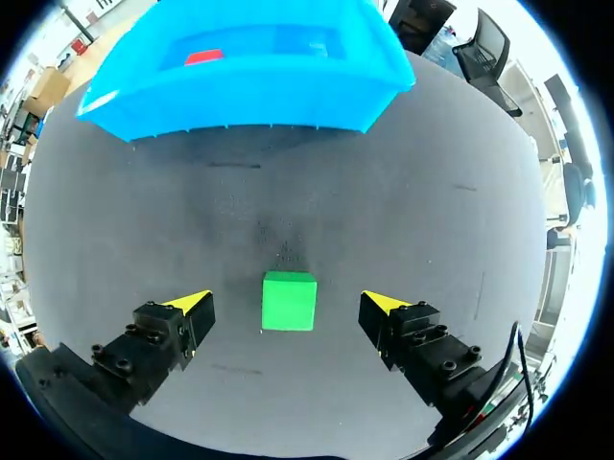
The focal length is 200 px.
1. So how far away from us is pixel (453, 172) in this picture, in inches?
5.6in
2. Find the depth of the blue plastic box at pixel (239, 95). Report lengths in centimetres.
9.8cm
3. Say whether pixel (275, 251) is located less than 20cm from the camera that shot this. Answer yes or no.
yes
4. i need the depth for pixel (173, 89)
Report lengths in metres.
0.079m
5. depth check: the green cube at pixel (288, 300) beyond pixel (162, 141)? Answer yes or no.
no
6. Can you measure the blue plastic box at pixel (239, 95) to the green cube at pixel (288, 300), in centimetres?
11.9cm
